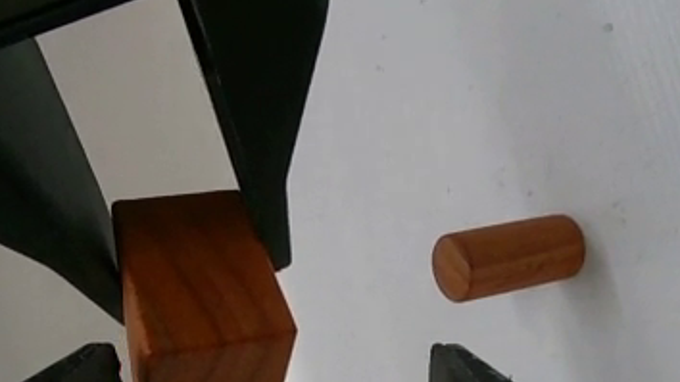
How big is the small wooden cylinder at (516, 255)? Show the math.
True size ≈ 6.5 cm
Opposite edges: (433, 272), (585, 242)
Size in the image = sqrt((585 - 433)^2 + (272 - 242)^2) = 155 px
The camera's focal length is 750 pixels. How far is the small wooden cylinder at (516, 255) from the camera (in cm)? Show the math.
Depth = focal length * true size / size in the image = 750 * 6.5 / 155 = 31.5 cm
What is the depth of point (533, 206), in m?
0.342
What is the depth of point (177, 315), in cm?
14.0
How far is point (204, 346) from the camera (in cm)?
13.8
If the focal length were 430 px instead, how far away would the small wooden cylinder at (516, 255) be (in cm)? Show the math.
Depth = focal length * true size / size in the image = 430 * 6.5 / 155 = 18.0 cm
